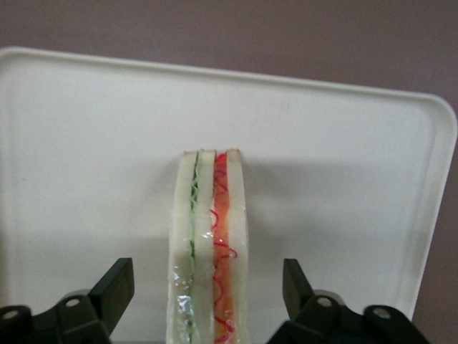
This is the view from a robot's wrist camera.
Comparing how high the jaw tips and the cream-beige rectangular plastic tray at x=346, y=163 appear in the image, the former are lower.
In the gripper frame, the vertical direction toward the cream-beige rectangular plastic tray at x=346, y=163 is up.
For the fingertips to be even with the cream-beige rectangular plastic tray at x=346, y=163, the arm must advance 8.5 cm.
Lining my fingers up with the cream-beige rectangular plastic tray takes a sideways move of 11.2 cm right.
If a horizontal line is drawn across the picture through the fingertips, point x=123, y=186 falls above it.
